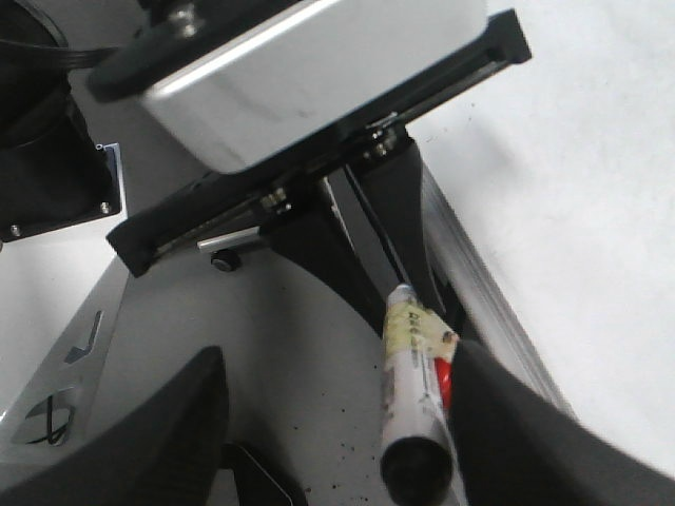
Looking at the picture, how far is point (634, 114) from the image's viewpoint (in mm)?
223

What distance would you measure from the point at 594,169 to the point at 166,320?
1.165 meters

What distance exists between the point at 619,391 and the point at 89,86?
21.0 centimetres

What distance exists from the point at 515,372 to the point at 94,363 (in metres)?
0.367

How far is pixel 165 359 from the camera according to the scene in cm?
119.1

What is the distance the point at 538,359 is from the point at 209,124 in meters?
0.189

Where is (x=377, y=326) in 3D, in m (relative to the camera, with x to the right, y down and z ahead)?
(0.014, 0.033, 0.203)

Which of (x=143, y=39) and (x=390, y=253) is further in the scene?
(x=390, y=253)

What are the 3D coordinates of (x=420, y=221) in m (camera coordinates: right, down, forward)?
(0.028, -0.007, 0.185)

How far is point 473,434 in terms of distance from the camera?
9.9cm

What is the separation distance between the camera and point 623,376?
0.206 meters

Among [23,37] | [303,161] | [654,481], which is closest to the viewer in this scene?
[654,481]

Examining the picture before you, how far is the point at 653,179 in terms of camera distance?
212 mm

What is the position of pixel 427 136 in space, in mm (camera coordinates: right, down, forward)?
(51, -63, 307)

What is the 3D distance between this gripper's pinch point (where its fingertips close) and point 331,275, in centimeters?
7.5

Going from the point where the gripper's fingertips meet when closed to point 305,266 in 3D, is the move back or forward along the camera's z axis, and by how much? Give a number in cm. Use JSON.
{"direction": "forward", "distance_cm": 7.0}

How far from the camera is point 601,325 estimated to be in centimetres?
21.5

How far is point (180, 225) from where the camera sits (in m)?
0.186

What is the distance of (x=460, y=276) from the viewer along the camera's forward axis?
26.5 centimetres

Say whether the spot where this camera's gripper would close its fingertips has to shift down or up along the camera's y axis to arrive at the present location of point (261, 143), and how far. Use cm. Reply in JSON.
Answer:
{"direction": "up", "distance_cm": 5.2}

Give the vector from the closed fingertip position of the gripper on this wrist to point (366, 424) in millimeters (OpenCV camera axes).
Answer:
(50, 342, 944)

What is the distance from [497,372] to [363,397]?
3.383 feet

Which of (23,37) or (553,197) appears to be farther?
(23,37)

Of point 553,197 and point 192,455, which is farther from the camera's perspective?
point 553,197

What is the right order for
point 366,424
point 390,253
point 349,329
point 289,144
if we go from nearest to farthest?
point 289,144
point 390,253
point 366,424
point 349,329

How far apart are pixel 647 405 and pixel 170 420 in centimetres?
18.7

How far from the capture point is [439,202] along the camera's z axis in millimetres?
289
